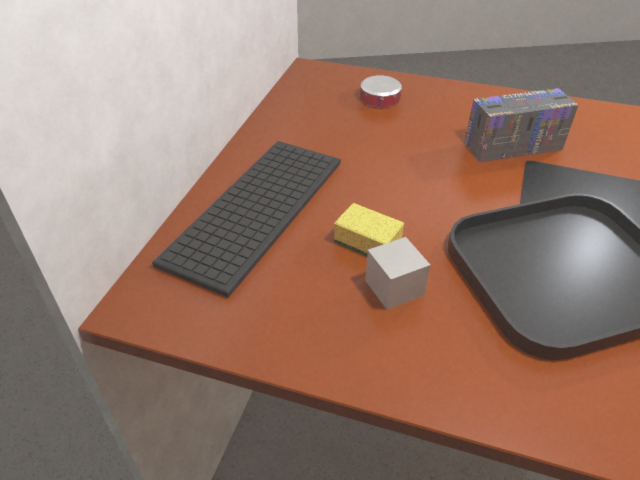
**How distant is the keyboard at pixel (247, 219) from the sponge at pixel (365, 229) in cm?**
Approximately 19 cm.

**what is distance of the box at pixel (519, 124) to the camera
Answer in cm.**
Approximately 96 cm.

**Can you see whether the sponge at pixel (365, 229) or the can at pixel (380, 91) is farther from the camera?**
The can.

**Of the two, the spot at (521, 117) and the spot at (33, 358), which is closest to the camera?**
The spot at (521, 117).

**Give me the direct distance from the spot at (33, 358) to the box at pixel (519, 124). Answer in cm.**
Approximately 148 cm.

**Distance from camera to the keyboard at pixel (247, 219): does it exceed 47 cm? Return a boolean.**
True

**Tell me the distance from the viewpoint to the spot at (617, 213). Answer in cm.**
Approximately 86 cm.

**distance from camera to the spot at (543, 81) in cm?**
Approximately 293 cm.

